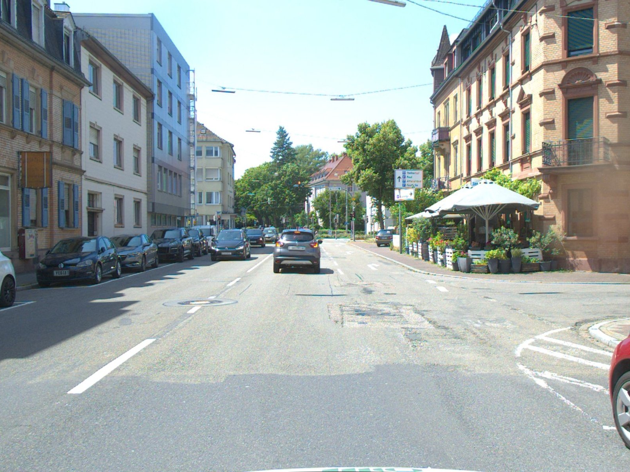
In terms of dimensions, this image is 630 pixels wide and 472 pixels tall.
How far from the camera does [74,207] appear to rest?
28388mm

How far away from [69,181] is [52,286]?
9.32 m

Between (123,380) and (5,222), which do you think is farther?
(5,222)

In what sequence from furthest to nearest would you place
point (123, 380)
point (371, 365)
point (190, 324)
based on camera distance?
point (190, 324)
point (371, 365)
point (123, 380)

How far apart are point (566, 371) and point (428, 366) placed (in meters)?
1.57

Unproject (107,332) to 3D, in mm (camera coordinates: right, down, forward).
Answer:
(-3214, 1439, 10011)

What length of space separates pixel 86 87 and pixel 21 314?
19383 millimetres

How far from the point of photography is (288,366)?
7.36 metres

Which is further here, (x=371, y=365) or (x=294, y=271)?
(x=294, y=271)

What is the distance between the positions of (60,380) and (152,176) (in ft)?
119

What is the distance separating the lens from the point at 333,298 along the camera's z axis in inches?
581

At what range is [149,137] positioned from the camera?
41.8 meters

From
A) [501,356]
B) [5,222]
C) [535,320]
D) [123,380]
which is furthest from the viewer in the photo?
[5,222]

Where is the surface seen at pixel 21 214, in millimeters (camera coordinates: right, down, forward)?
(-10647, -765, 23520)

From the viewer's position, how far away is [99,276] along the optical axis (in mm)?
19961

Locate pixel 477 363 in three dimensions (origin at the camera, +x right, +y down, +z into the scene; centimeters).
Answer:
(193, 145, 750)

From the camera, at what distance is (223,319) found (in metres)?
11.2

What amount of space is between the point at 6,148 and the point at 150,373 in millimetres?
18370

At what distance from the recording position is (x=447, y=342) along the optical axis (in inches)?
352

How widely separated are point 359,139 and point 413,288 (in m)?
49.6

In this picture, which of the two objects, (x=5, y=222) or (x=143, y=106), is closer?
(x=5, y=222)

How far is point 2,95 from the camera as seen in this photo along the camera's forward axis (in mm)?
22775

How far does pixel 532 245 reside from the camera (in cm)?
2495
